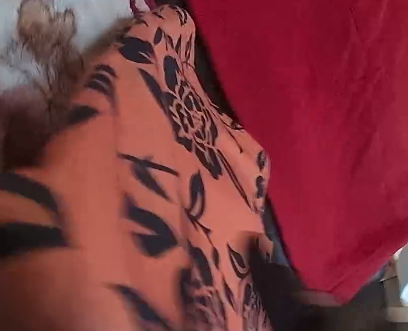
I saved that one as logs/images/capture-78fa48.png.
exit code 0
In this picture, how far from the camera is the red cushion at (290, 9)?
31.1 cm
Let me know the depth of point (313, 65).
35.0 cm
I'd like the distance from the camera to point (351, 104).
39.8 cm
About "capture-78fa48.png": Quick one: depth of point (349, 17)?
34.4 cm
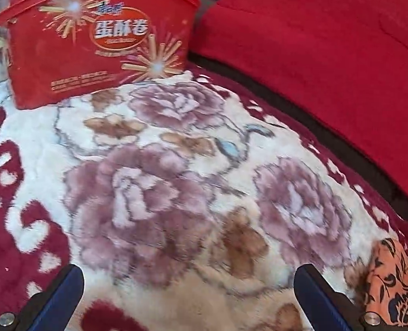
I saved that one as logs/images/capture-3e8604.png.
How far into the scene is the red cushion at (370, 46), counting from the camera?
33.5 cm
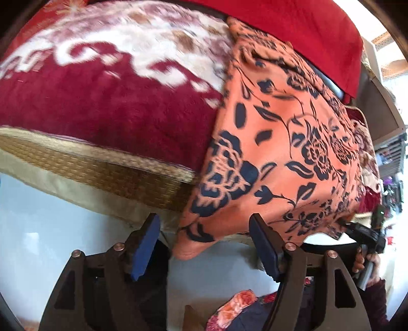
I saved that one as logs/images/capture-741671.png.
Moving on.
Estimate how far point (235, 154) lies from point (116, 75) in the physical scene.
12.6 cm
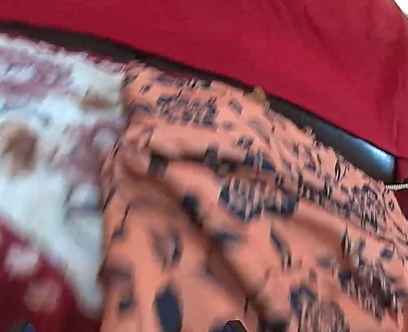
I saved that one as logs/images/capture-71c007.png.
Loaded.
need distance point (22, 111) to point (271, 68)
40.0 cm
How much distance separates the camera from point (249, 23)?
49.2 cm
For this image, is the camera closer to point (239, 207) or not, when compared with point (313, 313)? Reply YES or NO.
NO
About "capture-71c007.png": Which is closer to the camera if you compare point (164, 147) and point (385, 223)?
point (164, 147)
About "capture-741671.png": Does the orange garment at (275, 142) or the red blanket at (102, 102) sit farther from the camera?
the orange garment
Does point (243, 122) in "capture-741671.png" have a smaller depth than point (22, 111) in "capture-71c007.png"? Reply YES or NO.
YES
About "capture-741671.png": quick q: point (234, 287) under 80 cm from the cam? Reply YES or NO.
YES
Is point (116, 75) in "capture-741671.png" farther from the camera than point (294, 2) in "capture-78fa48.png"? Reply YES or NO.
NO
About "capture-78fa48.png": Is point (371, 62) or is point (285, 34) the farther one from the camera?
point (371, 62)
